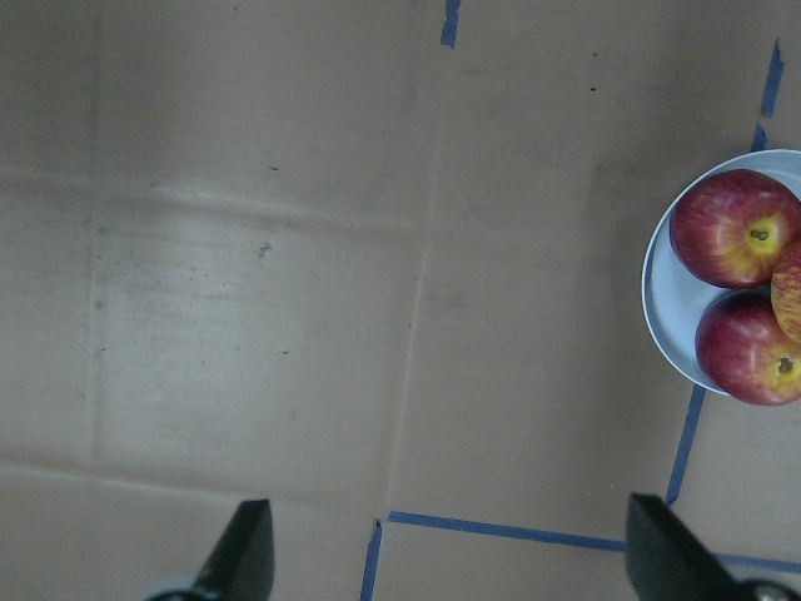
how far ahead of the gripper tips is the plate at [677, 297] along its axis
Approx. 287 mm.
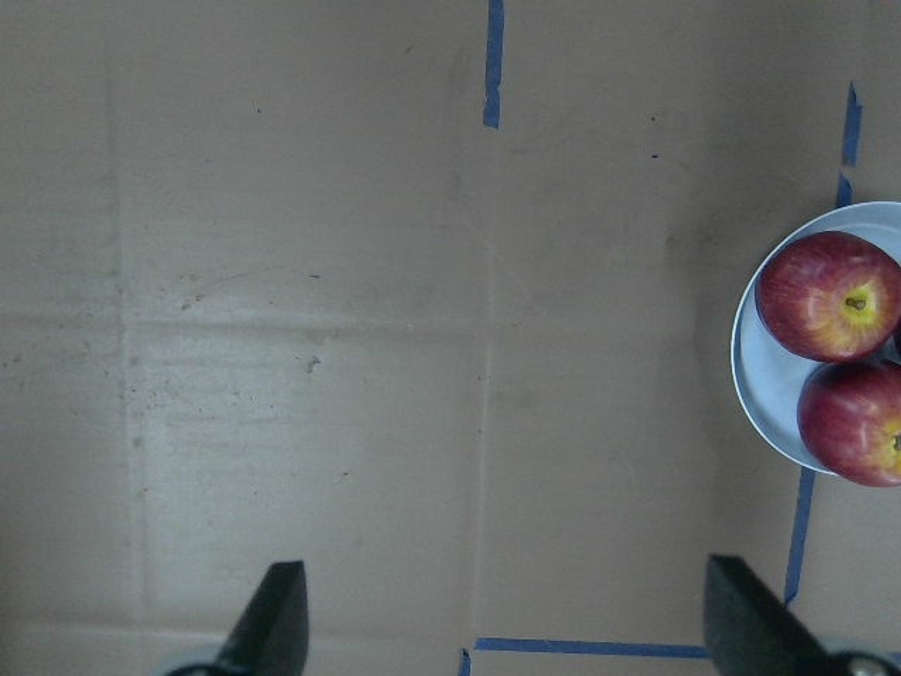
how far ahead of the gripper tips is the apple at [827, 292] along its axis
Approx. 219 mm.
